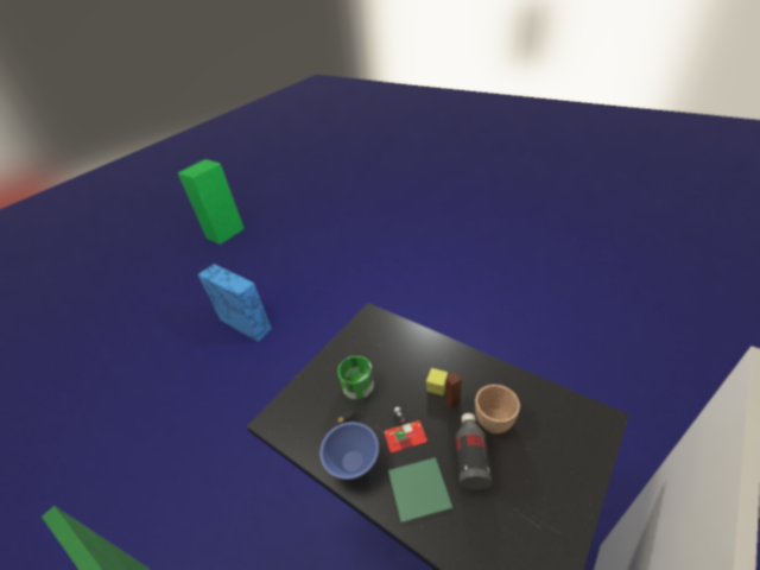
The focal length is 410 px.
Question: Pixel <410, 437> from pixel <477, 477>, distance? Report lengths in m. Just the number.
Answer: 0.185

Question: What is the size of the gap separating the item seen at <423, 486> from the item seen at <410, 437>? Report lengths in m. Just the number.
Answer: 0.040

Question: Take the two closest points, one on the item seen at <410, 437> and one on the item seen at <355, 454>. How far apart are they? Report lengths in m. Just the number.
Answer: 0.047

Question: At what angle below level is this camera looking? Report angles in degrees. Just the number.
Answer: 41

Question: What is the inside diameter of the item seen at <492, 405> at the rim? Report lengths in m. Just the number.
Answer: 0.086

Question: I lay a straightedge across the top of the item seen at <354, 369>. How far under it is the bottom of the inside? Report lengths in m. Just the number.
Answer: 0.066

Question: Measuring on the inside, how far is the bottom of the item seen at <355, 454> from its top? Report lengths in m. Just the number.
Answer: 0.055

